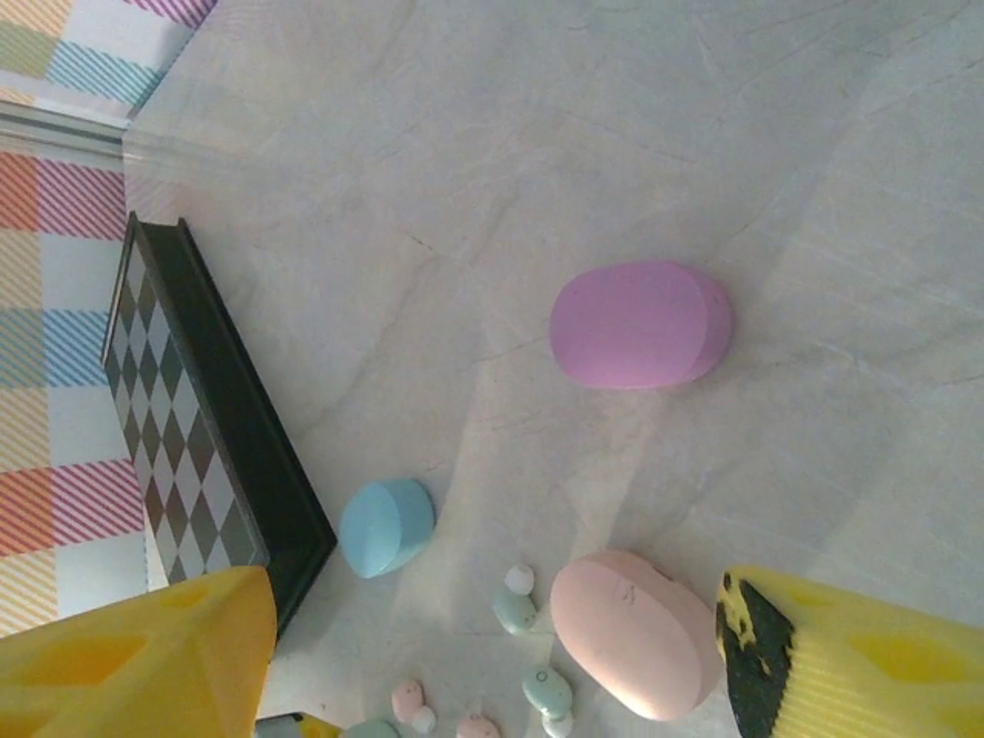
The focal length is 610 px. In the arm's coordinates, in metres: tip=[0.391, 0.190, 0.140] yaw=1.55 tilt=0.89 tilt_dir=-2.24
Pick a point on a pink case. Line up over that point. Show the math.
Pink case: pixel (637, 629)
Going straight down, the gripper lands at: (786, 490)
Error right in the picture ≈ -0.039 m
Error up in the picture ≈ -0.045 m
Picture right, in the arm's axes = (cos(yaw), sin(yaw)) = (cos(1.55), sin(1.55)) = (0.021, 1.000)
Picture up, in the arm's axes = (-sin(yaw), cos(yaw)) = (-1.000, 0.021)
Move = error right × picture right + error up × picture up = -0.039 × (0.021, 1.000) + (-0.045) × (-1.000, 0.021) = (0.044, -0.040) m
New position = tip + move = (0.391, 0.190) + (0.044, -0.040) = (0.435, 0.150) m
Length of the move = √(0.044² + (-0.040)²) = 0.059 m
Lined up before moving (within 0.02 m)? 0.059 ≥ 0.02, so no
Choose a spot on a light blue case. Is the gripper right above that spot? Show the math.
Light blue case: pixel (388, 521)
Going straight down, the gripper lands at: (786, 490)
Error right in the picture ≈ -0.174 m
Error up in the picture ≈ -0.031 m
Picture right, in the arm's axes = (cos(yaw), sin(yaw)) = (cos(1.55), sin(1.55)) = (0.021, 1.000)
Picture up, in the arm's axes = (-sin(yaw), cos(yaw)) = (-1.000, 0.021)
Move = error right × picture right + error up × picture up = -0.174 × (0.021, 1.000) + (-0.031) × (-1.000, 0.021) = (0.027, -0.175) m
New position = tip + move = (0.391, 0.190) + (0.027, -0.175) = (0.418, 0.015) m
Length of the move = √(0.027² + (-0.175)²) = 0.177 m
Lined up (within 0.02 m)? 0.177 ≥ 0.02, so no
